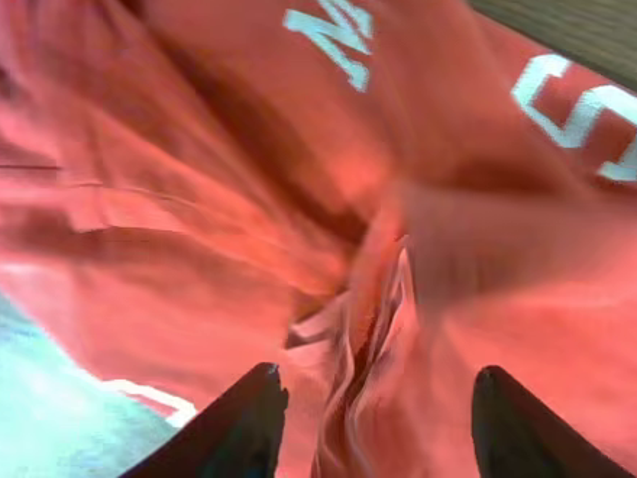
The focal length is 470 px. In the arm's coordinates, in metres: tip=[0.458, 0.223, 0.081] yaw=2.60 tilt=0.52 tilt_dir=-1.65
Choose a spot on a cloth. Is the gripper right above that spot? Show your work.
Cloth: at (267, 165)
Where the gripper would land: (424, 325)
Gap right in the picture: about -0.063 m
Gap up in the picture: about 0.057 m
Picture right, in the arm's axes = (cos(yaw), sin(yaw)) = (cos(2.60), sin(2.60)) = (-0.857, 0.516)
Picture up, in the arm's axes = (-sin(yaw), cos(yaw)) = (-0.516, -0.857)
Move = gap right * picture right + gap up * picture up = -0.063 * (-0.857, 0.516) + 0.057 * (-0.516, -0.857) = (0.025, -0.081) m
Target = tip + move = (0.458, 0.223) + (0.025, -0.081) = (0.483, 0.142) m
Length of the move = sqrt(0.025^2 + (-0.081)^2) = 0.085 m
Lined up (within 0.02 m)? 0.085 >= 0.02, so no
